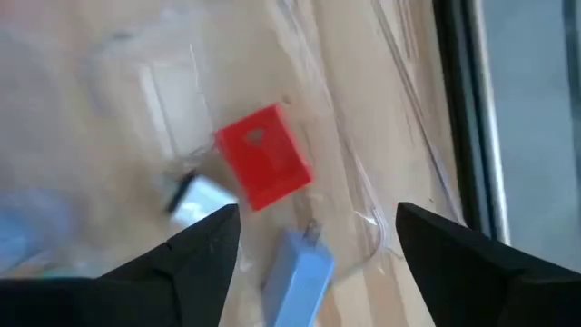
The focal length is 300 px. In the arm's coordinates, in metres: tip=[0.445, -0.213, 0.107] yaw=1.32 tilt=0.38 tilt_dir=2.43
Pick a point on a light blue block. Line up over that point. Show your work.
Light blue block: pixel (300, 271)
Going straight down, the gripper lands at: (291, 190)
Offset right in the picture ≈ 0.002 m
Offset up in the picture ≈ -0.046 m
Picture right, in the arm's axes = (cos(yaw), sin(yaw)) = (cos(1.32), sin(1.32)) = (0.248, 0.969)
Picture up, in the arm's axes = (-sin(yaw), cos(yaw)) = (-0.969, 0.248)
Move = offset right * picture right + offset up * picture up = 0.002 * (0.248, 0.969) + (-0.046) * (-0.969, 0.248) = (0.045, -0.009) m
New position = tip + move = (0.445, -0.213) + (0.045, -0.009) = (0.490, -0.222) m
Distance to move = sqrt(0.045^2 + (-0.009)^2) = 0.046 m
Lined up already (within 0.02 m)? 0.046 >= 0.02, so no
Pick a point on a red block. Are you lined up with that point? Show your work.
Red block: pixel (263, 168)
Going straight down, the gripper lands at: (291, 190)
Offset right in the picture ≈ -0.018 m
Offset up in the picture ≈ 0.014 m
Picture right, in the arm's axes = (cos(yaw), sin(yaw)) = (cos(1.32), sin(1.32)) = (0.248, 0.969)
Picture up, in the arm's axes = (-sin(yaw), cos(yaw)) = (-0.969, 0.248)
Move = offset right * picture right + offset up * picture up = -0.018 * (0.248, 0.969) + 0.014 * (-0.969, 0.248) = (-0.018, -0.014) m
New position = tip + move = (0.445, -0.213) + (-0.018, -0.014) = (0.427, -0.227) m
Distance to move = sqrt((-0.018)^2 + (-0.014)^2) = 0.023 m
Lined up (within 0.02 m)? 0.023 >= 0.02, so no
